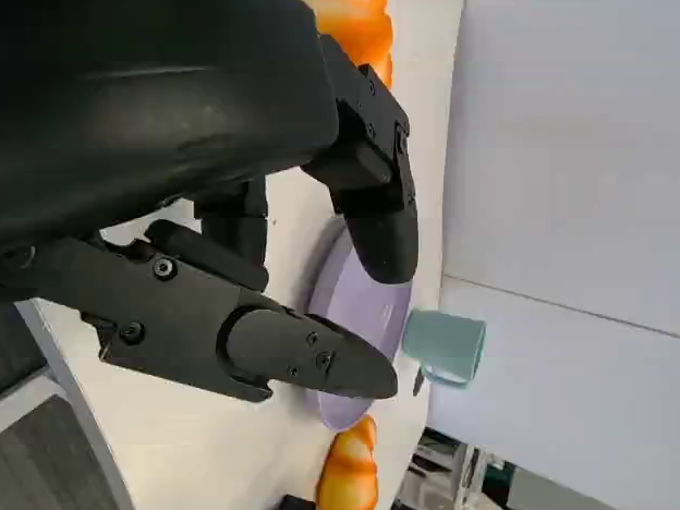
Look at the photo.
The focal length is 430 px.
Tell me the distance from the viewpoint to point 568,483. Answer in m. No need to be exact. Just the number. 0.77
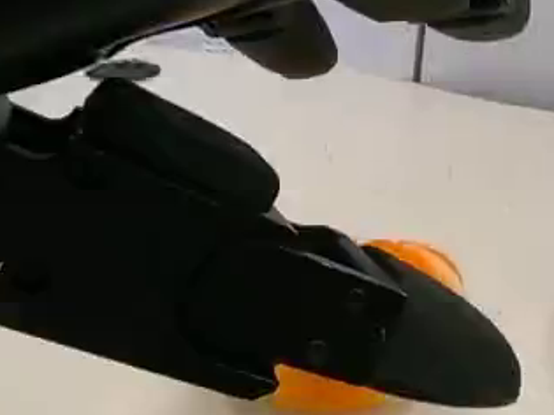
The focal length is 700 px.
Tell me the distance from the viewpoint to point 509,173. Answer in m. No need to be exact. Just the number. 0.44
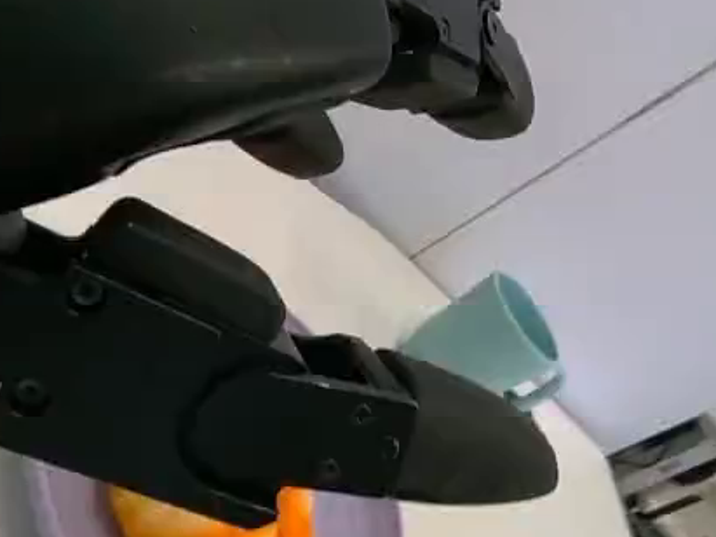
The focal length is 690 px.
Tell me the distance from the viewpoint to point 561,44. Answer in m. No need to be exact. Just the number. 0.50
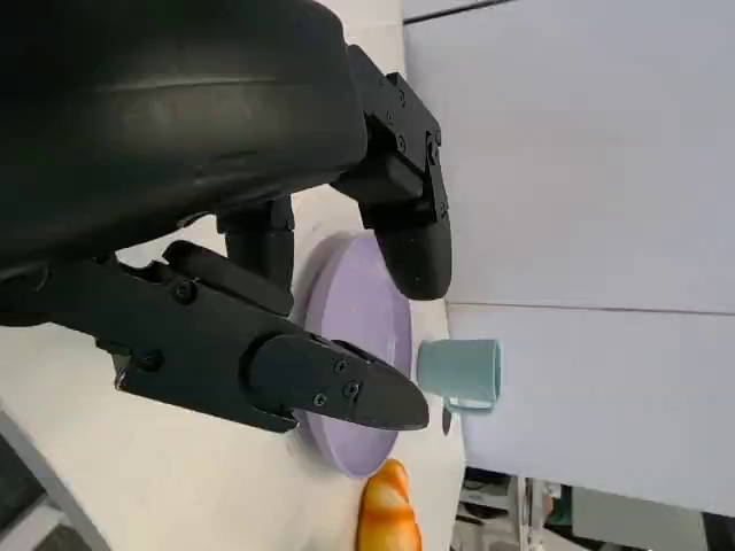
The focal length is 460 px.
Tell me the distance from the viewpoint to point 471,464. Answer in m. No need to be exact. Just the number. 0.90
